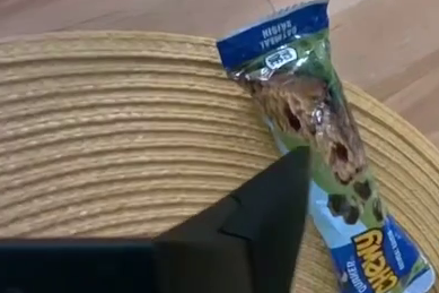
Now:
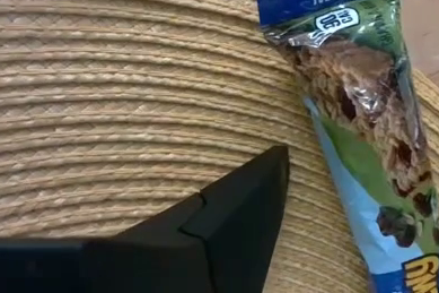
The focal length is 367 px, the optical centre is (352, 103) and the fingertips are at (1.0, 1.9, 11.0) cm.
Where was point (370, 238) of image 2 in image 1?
[324, 220]
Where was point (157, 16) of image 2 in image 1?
[146, 68]
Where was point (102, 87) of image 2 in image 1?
[109, 124]
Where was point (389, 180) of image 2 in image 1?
[332, 173]
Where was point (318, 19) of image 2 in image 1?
[267, 58]
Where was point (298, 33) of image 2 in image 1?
[252, 70]
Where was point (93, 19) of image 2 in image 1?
[100, 75]
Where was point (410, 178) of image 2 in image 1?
[348, 170]
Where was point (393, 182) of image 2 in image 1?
[335, 174]
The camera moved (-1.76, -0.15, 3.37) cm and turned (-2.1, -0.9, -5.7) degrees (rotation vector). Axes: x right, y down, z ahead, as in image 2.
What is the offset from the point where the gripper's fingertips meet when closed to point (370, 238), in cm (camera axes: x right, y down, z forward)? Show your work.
Same point in image 1: (324, 220)
Lens distortion: small
Without the rotation = (324, 220) rotated by (2.1, 0.9, 5.7) degrees = (319, 202)
Disparity in x = 319 - 370 = -51 px
Pixels from centre = 319 - 352 = -33 px
Depth = (focal length · move right - pixels from centre · move ahead) / disparity = (367 · (-1.76) - (-33) · 3.37) / (-51) = (-645.92 - (-111.21)) / (-51) = -534.71 / (-51) = 10.5 cm
Right of the camera = (x - centre x) · depth / focal length = (370 - 352) · 10.5 / 367 = 0.5 cm
Down from the camera = (y - centre y) · depth / focal length = (238 - 103) · 10.5 / 367 = 3.9 cm
Offset = (right, down, depth) - fingertips = (0.5, 3.9, 10.5) - (1.0, 1.9, 11.0) = (-0.5, 2.0, -0.5) cm
Is that point where the fingertips would close? maybe
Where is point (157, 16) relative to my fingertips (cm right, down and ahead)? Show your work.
Same point in image 1: (146, 68)
Lens distortion: small
Without the rotation = (146, 68) rotated by (2.1, 0.9, 5.7) degrees = (158, 35)
Disparity in y = 35 - 16 = 19 px
Pixels from centre = 35 - 103 = -68 px
Depth = (focal length · move down - pixels from centre · move ahead) / disparity = (367 · (-0.15) - (-68) · 3.37) / 19 = (-55.05 - (-229.16)) / 19 = 174.11 / 19 = 9.2 cm
Right of the camera = (x - centre x) · depth / focal length = (157 - 352) · 9.2 / 367 = -4.9 cm
Down from the camera = (y - centre y) · depth / focal length = (16 - 103) · 9.2 / 367 = -2.2 cm
Offset = (right, down, depth) - fingertips = (-4.9, -2.2, 9.2) - (1.0, 1.9, 11.0) = (-5.9, -4.1, -1.8) cm
Is that point where the fingertips would close? no
